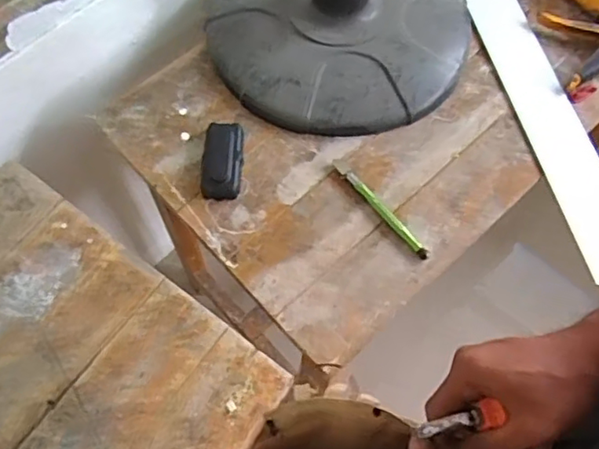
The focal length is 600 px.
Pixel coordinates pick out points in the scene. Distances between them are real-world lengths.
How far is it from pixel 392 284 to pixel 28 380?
1.423 feet

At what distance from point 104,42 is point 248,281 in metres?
0.437

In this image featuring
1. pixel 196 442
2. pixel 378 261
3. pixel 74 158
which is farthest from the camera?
pixel 74 158

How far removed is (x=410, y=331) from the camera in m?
2.567

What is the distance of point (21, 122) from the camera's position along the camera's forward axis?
2.851ft

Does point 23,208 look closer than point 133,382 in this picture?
No

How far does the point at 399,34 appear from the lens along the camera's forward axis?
86.0 cm

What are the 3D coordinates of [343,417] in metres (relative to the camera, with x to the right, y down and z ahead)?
(0.035, 0.155, 0.480)

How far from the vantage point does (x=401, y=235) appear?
757mm

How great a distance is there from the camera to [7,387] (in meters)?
0.650

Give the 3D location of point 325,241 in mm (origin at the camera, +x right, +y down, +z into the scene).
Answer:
(33, 21, 758)

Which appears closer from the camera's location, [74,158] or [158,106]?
[158,106]

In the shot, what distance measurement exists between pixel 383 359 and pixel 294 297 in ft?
6.076

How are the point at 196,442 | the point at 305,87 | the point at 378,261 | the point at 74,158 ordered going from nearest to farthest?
the point at 196,442, the point at 378,261, the point at 305,87, the point at 74,158

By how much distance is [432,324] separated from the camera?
8.652 feet

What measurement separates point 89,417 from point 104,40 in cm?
54.2

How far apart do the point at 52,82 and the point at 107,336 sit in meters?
0.406

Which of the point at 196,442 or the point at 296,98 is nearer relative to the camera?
the point at 196,442

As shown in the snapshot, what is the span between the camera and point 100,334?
0.682m

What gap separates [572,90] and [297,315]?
514 millimetres

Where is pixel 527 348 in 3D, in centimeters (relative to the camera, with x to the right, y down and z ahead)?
(16.1, 8.7, 42.4)

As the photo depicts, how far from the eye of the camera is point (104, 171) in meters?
1.298

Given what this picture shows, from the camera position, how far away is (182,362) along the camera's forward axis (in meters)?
0.670
